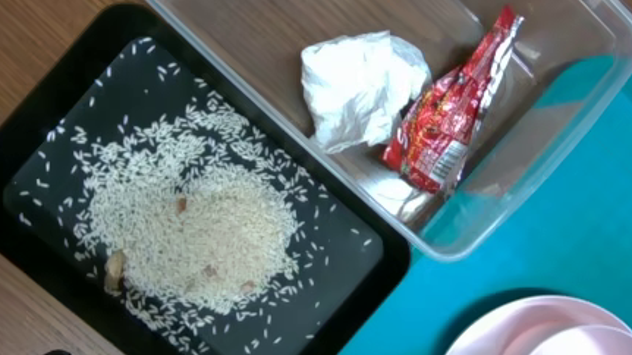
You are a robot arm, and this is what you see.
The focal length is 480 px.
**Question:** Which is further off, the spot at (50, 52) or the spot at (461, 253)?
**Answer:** spot at (50, 52)

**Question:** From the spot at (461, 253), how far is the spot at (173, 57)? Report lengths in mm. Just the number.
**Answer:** 245

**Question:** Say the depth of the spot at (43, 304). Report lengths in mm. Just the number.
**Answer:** 347

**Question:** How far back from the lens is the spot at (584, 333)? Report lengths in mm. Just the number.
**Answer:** 357

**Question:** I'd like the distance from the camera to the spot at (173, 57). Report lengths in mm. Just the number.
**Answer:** 357

